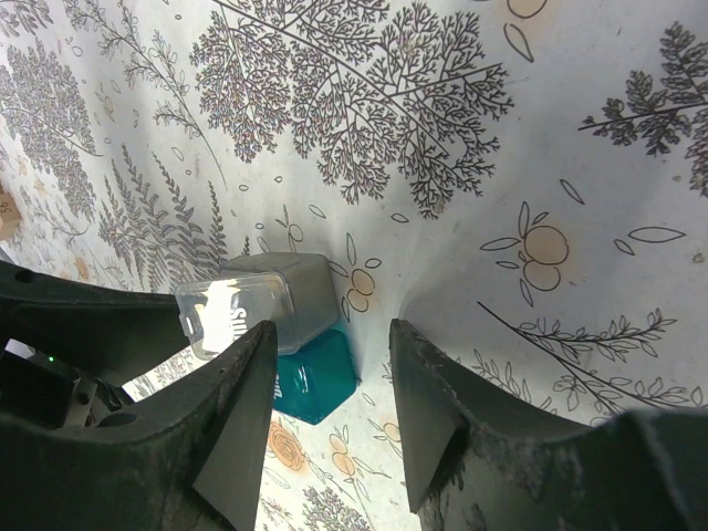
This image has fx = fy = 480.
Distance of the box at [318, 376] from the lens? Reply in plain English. Relative to the camera, the box at [318, 376] sits at a depth of 0.156 meters.
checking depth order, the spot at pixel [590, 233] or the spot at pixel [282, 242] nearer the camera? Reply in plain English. Comparing the spot at pixel [590, 233] and the spot at pixel [282, 242], the smaller distance from the camera belongs to the spot at pixel [590, 233].
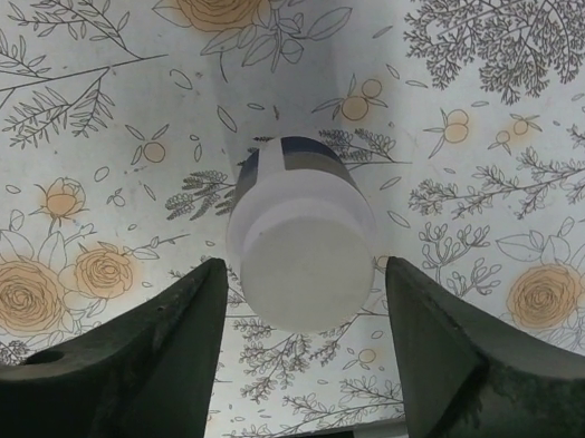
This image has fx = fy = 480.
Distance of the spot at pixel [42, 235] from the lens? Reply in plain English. Relative to the camera, the spot at pixel [42, 235] sits at a depth of 0.222 meters.
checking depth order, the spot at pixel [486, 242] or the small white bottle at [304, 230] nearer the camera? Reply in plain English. Comparing the spot at pixel [486, 242] and the small white bottle at [304, 230], the smaller distance from the camera belongs to the small white bottle at [304, 230].
